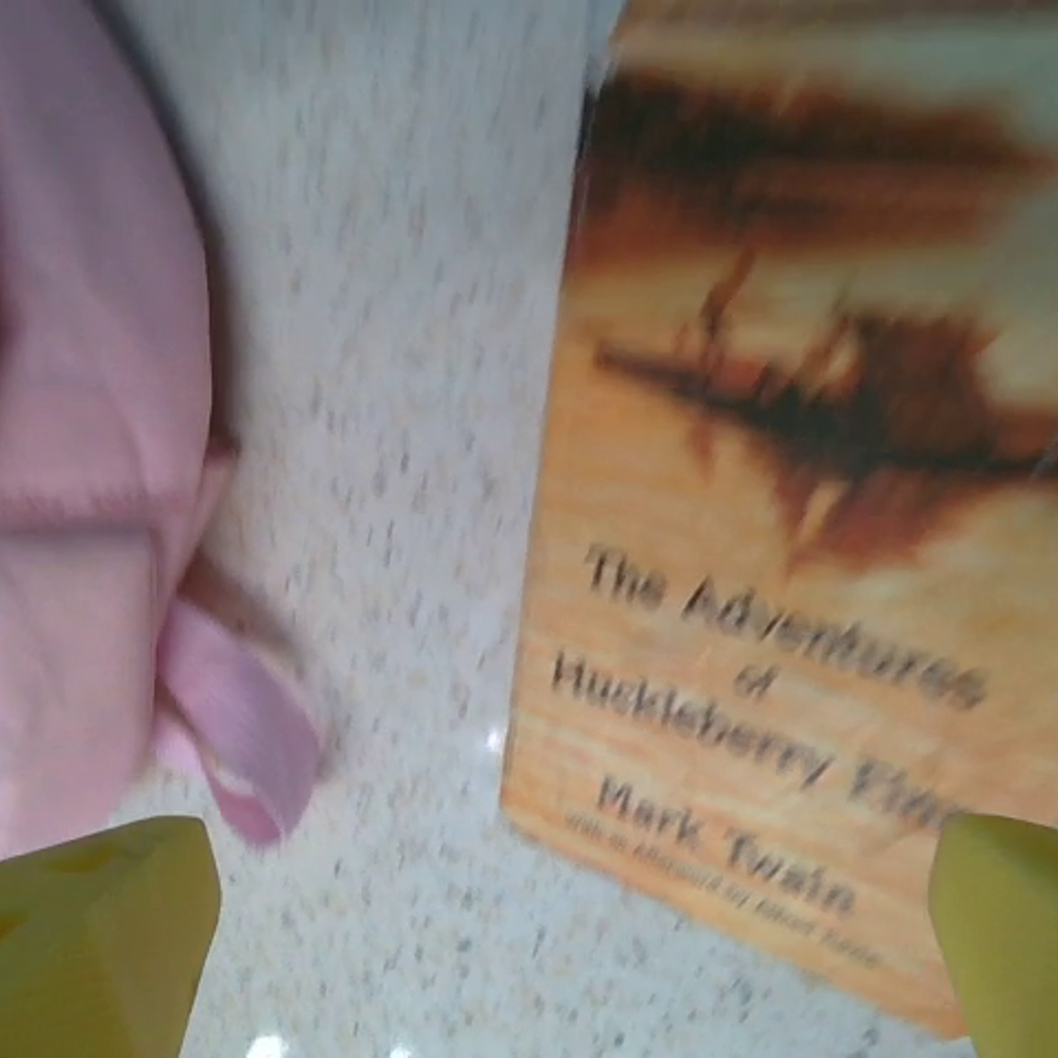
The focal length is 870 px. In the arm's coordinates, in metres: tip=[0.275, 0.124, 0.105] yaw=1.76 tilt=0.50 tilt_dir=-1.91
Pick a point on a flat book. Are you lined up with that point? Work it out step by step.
Flat book: at (843, 552)
Where the gripper would land: (744, 644)
Offset right in the picture ≈ 0.017 m
Offset up in the picture ≈ 0.020 m
Picture right, in the arm's axes = (cos(yaw), sin(yaw)) = (cos(1.76), sin(1.76)) = (-0.188, 0.982)
Picture up, in the arm's axes = (-sin(yaw), cos(yaw)) = (-0.982, -0.188)
Move = offset right × picture right + offset up × picture up = 0.017 × (-0.188, 0.982) + 0.020 × (-0.982, -0.188) = (-0.023, 0.013) m
New position = tip + move = (0.275, 0.124) + (-0.023, 0.013) = (0.252, 0.137) m
Distance to move = √((-0.023)² + 0.013²) = 0.026 m
Lined up (within 0.02 m)? 0.026 ≥ 0.02, so no
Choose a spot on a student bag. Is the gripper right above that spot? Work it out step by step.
Student bag: at (27, 397)
Where the gripper would land: (744, 644)
Offset right in the picture ≈ -0.156 m
Offset up in the picture ≈ 0.045 m
Picture right, in the arm's axes = (cos(yaw), sin(yaw)) = (cos(1.76), sin(1.76)) = (-0.188, 0.982)
Picture up, in the arm's axes = (-sin(yaw), cos(yaw)) = (-0.982, -0.188)
Move = offset right × picture right + offset up × picture up = -0.156 × (-0.188, 0.982) + 0.045 × (-0.982, -0.188) = (-0.015, -0.162) m
New position = tip + move = (0.275, 0.124) + (-0.015, -0.162) = (0.260, -0.038) m
Distance to move = √((-0.015)² + (-0.162)²) = 0.163 m
Lined up (within 0.02 m)? 0.163 ≥ 0.02, so no
